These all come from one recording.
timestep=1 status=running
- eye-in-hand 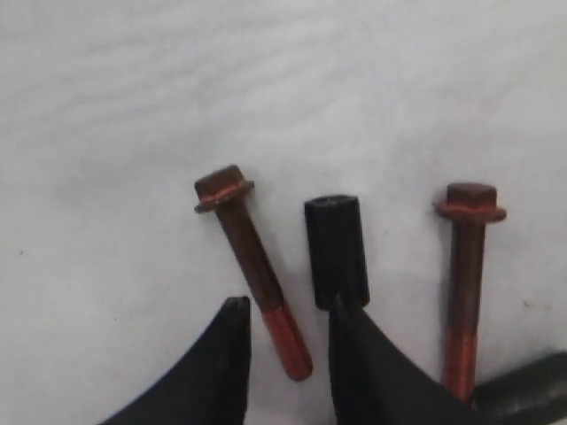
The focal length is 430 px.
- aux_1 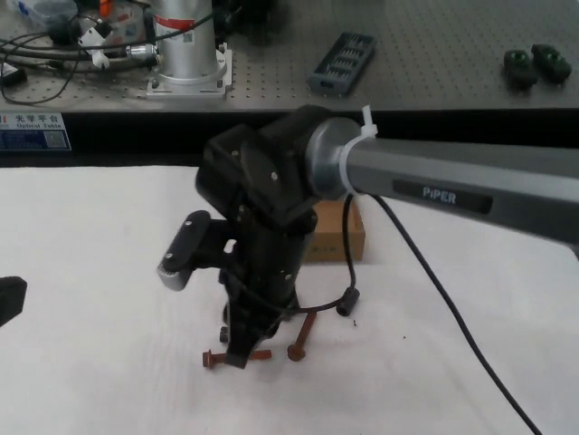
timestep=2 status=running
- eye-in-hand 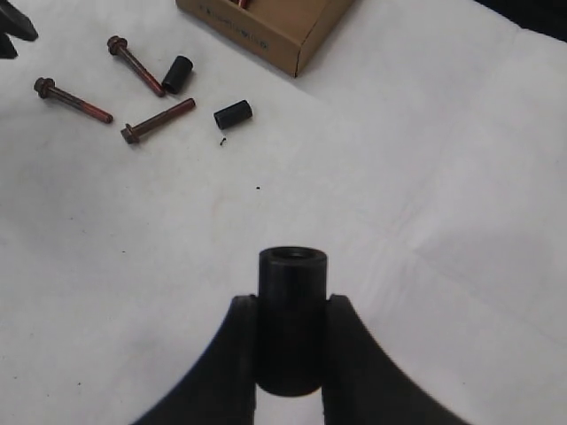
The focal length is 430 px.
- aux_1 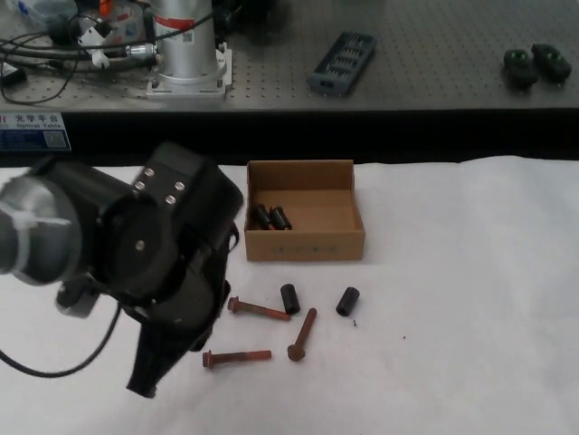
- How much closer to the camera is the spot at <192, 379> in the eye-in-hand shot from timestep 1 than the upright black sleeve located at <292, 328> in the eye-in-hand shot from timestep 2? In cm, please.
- 2.6 centimetres
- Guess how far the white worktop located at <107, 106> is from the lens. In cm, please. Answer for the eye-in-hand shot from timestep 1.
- About 13.9 centimetres
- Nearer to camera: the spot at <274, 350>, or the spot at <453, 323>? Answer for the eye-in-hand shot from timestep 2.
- The spot at <274, 350>
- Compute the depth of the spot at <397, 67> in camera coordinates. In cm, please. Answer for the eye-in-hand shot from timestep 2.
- About 44.7 centimetres
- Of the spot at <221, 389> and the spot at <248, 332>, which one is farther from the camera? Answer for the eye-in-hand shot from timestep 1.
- The spot at <248, 332>
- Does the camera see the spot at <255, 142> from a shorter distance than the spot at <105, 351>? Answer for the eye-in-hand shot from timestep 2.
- No
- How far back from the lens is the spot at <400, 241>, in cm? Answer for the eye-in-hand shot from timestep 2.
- About 39.8 centimetres
